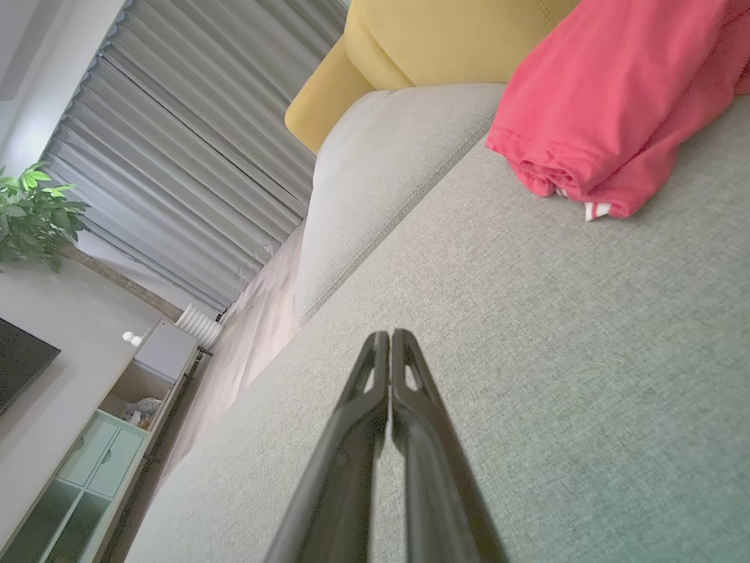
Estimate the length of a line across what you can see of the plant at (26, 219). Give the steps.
Physical size ~ 66.2 cm
Edge pixels: (26, 170), (26, 260)
Apparent size = 260 - 170 = 90 px
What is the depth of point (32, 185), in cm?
271.6
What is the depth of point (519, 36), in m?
0.524
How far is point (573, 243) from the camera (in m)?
0.201
